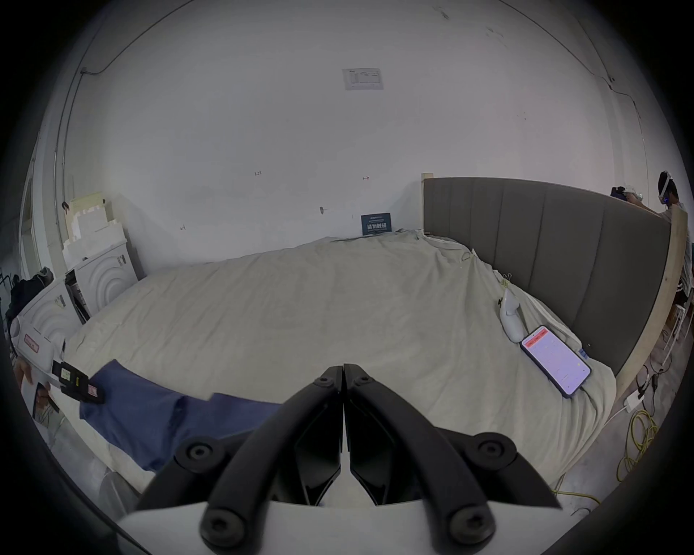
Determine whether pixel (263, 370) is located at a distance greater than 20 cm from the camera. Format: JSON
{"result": true}
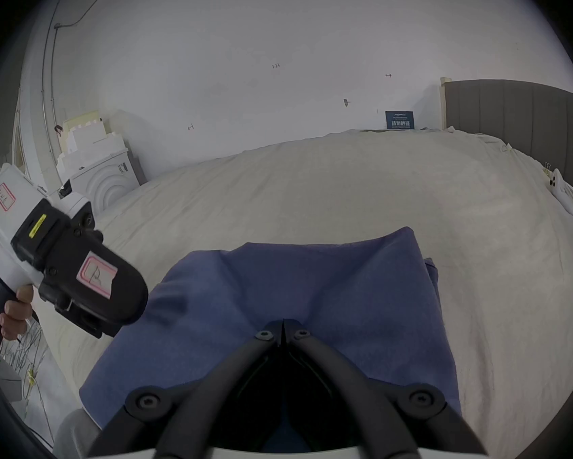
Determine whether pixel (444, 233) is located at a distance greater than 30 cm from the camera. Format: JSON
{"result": false}
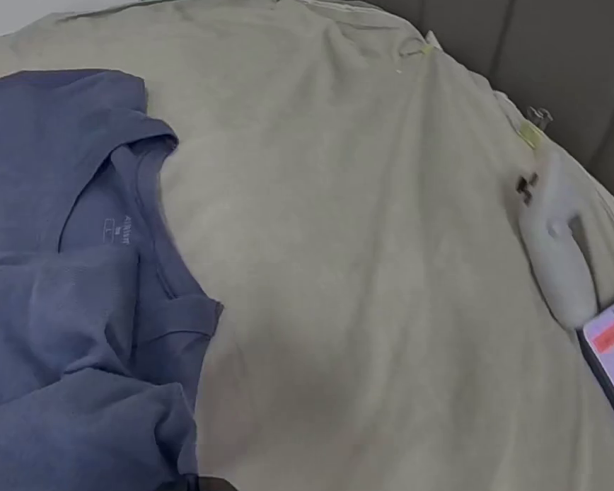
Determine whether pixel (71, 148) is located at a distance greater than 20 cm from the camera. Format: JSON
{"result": true}
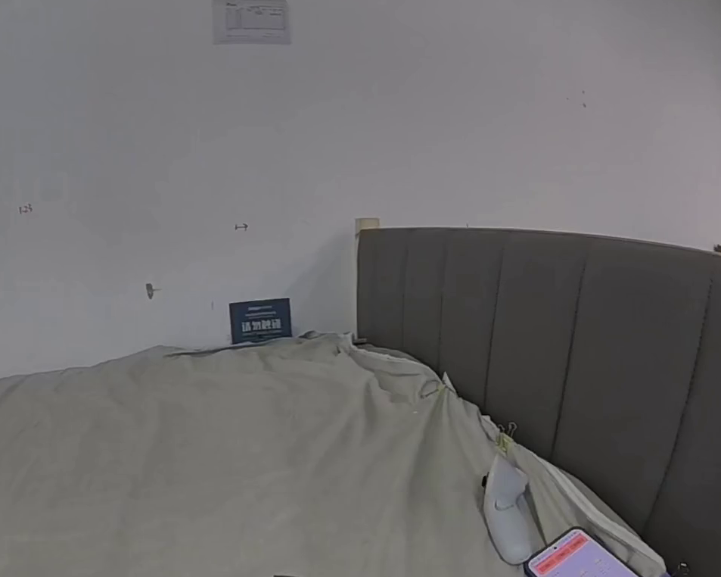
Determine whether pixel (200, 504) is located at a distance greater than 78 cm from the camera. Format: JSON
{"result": false}
